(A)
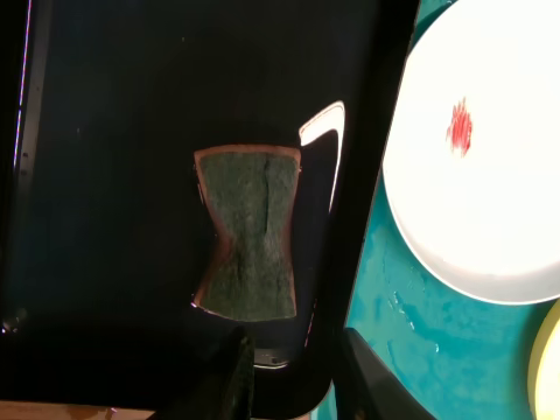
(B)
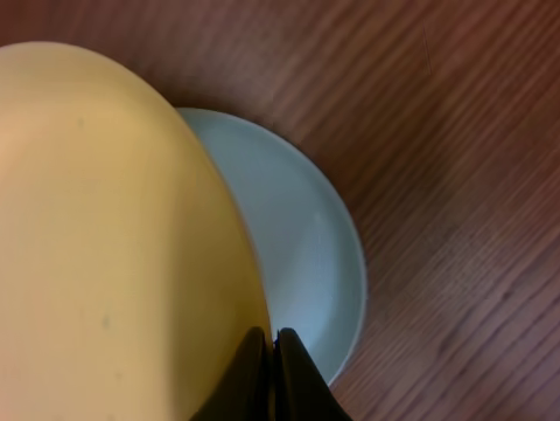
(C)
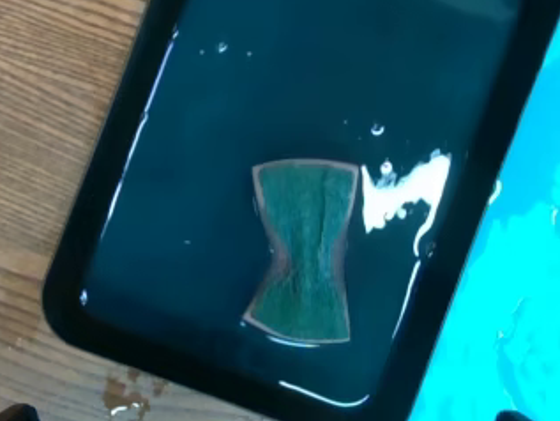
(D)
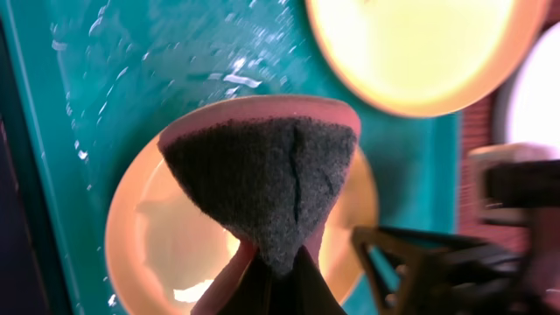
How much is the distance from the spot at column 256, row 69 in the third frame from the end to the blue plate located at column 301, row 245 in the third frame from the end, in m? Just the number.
0.096

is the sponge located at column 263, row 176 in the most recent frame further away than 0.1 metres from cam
no

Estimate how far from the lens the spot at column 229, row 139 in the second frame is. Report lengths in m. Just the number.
0.199

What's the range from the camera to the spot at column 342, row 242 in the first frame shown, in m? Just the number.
0.216

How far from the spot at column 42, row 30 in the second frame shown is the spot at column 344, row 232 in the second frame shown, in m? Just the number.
0.194

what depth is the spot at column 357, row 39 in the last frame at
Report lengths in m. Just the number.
0.213

